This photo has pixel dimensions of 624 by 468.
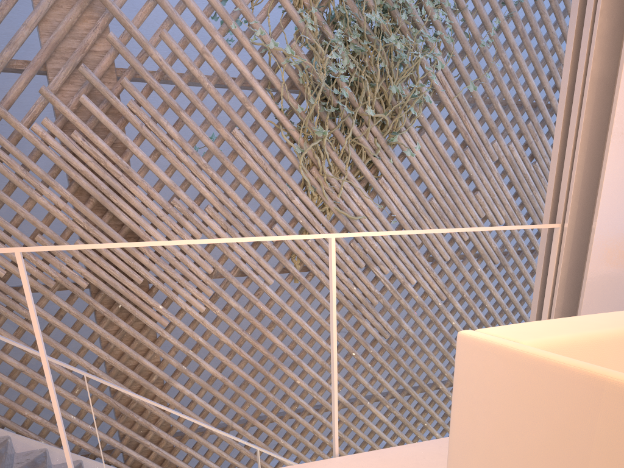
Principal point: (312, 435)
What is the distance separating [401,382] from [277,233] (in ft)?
3.67

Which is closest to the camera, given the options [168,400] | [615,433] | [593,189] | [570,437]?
[615,433]

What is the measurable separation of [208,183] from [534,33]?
1931mm

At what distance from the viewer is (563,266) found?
3.88 ft

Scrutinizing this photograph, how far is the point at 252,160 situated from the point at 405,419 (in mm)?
1639

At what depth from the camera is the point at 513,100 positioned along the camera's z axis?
265 cm

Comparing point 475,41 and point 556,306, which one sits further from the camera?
point 475,41

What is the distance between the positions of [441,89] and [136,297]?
1.80 meters

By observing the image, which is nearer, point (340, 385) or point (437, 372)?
point (340, 385)

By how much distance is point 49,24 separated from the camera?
1.83 metres

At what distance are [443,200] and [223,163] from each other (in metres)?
1.21

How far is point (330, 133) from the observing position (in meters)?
2.30

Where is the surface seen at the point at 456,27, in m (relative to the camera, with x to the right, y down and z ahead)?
(0.69, -1.94, 2.39)

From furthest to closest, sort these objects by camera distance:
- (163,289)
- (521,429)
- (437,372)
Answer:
(437,372) > (163,289) > (521,429)

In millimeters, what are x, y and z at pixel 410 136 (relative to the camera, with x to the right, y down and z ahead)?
(486, -1476, 2477)

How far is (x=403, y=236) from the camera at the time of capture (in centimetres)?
265

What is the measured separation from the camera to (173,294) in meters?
2.25

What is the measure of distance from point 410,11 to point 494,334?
2.30 m

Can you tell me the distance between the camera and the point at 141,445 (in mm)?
2474

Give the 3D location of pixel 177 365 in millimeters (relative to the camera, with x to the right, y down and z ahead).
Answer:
(-631, -330, 2356)

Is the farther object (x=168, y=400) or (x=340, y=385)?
(x=340, y=385)

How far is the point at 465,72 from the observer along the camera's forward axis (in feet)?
8.14

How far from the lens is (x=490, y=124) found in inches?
104
